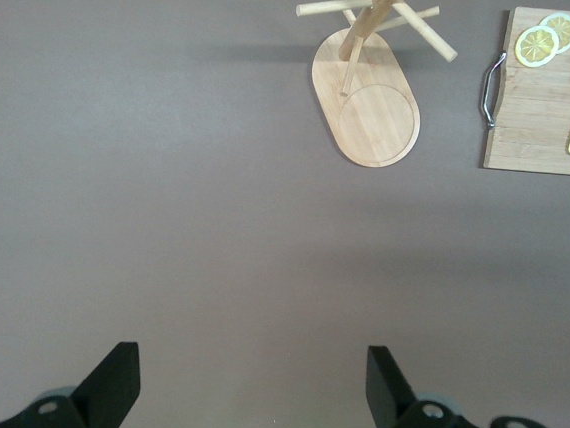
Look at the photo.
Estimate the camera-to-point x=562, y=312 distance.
Point x=562, y=312 is at a depth of 0.680 meters.
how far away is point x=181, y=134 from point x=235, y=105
The real-world distance between point x=235, y=105 and point x=181, y=134 is approximately 0.099 meters.
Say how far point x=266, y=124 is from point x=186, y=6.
The segment joining point x=266, y=124 and point x=186, y=6 has a length of 0.215 meters.
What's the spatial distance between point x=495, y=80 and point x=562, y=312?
The straight-line distance between point x=495, y=80 and point x=562, y=312 is 0.419 meters.
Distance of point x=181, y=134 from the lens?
In camera coordinates, point x=181, y=134 has a depth of 0.625 meters.
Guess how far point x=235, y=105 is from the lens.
The distance from the camera to point x=235, y=105 is 0.618 meters.
